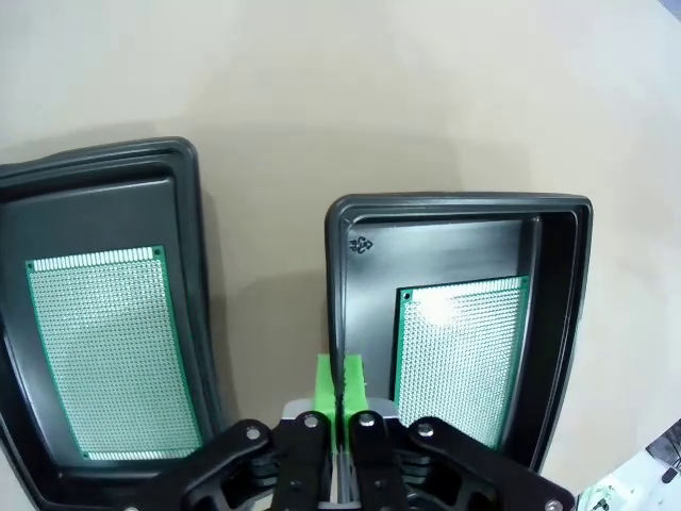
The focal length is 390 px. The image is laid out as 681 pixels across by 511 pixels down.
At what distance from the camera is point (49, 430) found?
0.161 m

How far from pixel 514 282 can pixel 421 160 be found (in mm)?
82

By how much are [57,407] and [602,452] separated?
0.505m

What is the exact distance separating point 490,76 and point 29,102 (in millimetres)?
263

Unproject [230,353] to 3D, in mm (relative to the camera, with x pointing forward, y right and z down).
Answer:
(189, -57, 48)

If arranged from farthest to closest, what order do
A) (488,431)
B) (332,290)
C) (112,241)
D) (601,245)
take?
(601,245) → (488,431) → (112,241) → (332,290)

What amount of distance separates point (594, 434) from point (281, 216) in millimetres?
376

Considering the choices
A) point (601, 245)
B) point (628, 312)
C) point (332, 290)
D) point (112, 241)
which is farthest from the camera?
point (628, 312)

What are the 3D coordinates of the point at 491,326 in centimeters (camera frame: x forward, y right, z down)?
(17.1, 7.1, 3.1)

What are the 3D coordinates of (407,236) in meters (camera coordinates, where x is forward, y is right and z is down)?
(0.151, 0.026, -0.009)

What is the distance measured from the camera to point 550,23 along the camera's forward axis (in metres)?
0.214

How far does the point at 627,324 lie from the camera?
0.290 metres

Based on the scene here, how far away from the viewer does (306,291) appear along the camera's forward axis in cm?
19.5

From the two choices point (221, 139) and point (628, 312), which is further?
point (628, 312)

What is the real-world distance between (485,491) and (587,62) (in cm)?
30.7

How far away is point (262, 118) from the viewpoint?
17.5cm

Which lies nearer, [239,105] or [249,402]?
[239,105]

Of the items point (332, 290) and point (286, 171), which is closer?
point (332, 290)

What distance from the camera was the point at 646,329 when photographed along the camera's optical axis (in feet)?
1.002

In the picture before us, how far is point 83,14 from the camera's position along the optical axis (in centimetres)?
13.6

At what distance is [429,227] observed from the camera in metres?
0.153

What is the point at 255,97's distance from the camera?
172 mm

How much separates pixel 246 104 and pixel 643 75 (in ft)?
1.195
